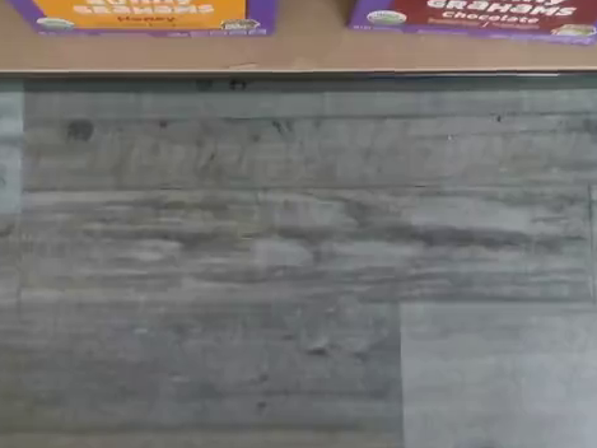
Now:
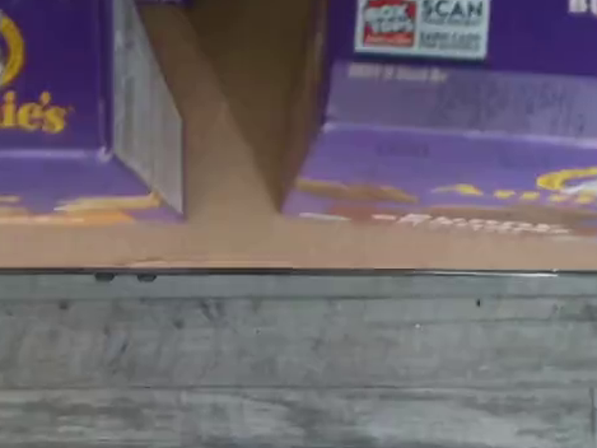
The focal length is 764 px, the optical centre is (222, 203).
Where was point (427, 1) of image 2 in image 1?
out of view
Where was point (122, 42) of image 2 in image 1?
out of view
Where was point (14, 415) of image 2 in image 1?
[125, 210]
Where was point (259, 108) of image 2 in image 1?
out of view
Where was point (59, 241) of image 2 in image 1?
[173, 49]
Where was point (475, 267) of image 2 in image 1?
[500, 68]
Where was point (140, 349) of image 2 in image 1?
[225, 158]
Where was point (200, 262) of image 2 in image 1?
[284, 66]
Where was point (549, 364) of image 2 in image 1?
[555, 166]
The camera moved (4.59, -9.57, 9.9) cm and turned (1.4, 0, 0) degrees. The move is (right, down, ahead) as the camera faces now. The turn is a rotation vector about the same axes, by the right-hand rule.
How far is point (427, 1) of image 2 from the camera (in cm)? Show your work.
Same point in image 1: out of view, so can't triangulate
Depth by eye: about 14.6 cm
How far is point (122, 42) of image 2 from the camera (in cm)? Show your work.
Same point in image 1: out of view, so can't triangulate
Depth by eye: about 16.5 cm
